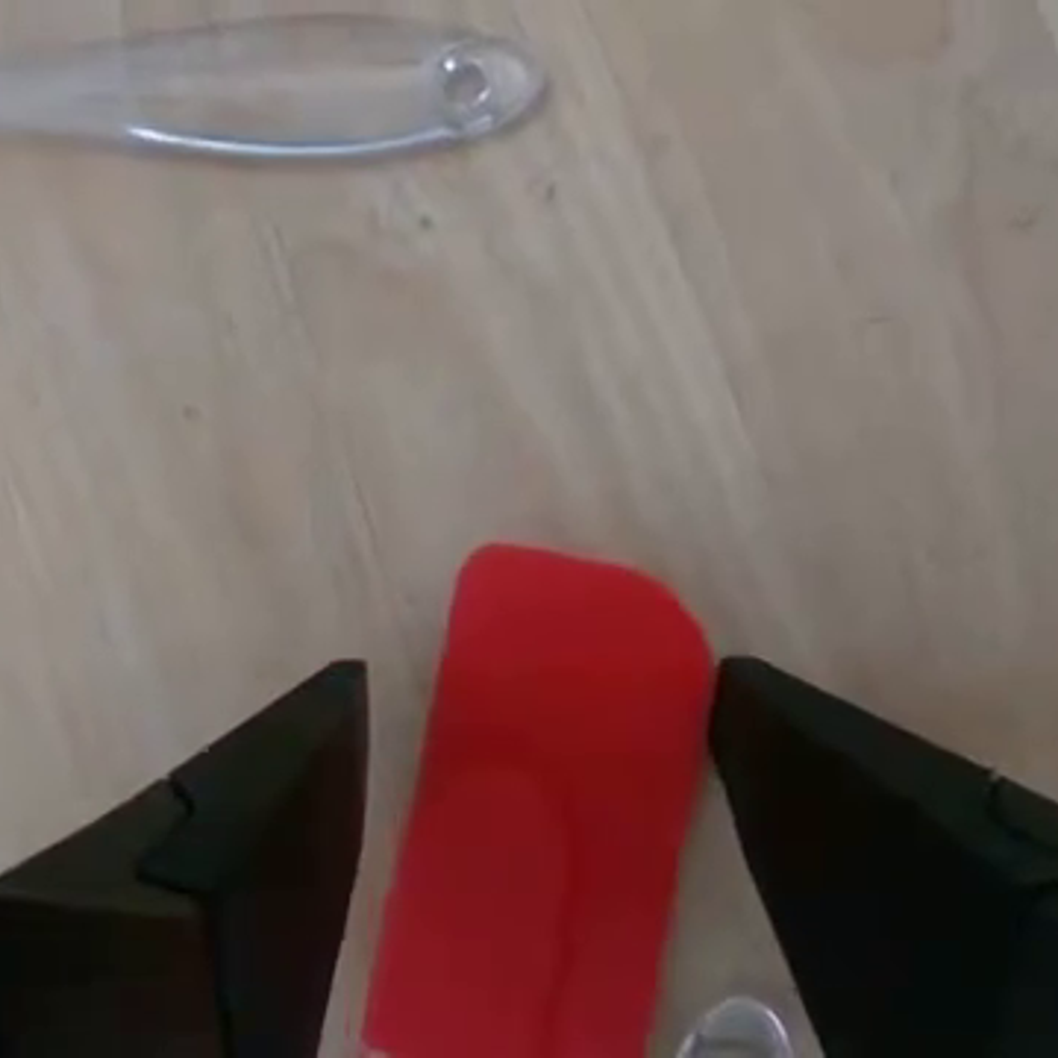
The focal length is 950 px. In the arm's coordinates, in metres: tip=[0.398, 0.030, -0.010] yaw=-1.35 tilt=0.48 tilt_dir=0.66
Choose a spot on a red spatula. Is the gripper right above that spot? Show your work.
Red spatula: at (539, 800)
Spot straight below the gripper: (540, 693)
Offset right in the image ~ 0.001 m
Offset up in the image ~ -0.010 m
Image right, in the arm's axes = (cos(yaw), sin(yaw)) = (cos(-1.35), sin(-1.35)) = (0.219, -0.976)
Image up, in the arm's axes = (-sin(yaw), cos(yaw)) = (0.976, 0.219)
Move = offset right * image right + offset up * image up = 0.001 * (0.219, -0.976) + (-0.010) * (0.976, 0.219) = (-0.010, -0.003) m
Target = tip + move = (0.398, 0.030) + (-0.010, -0.003) = (0.388, 0.027) m
Length of the move = sqrt((-0.010)**2 + (-0.003)**2) = 0.010 m
Lined up (within 0.02 m)? 0.010 < 0.02, so yes
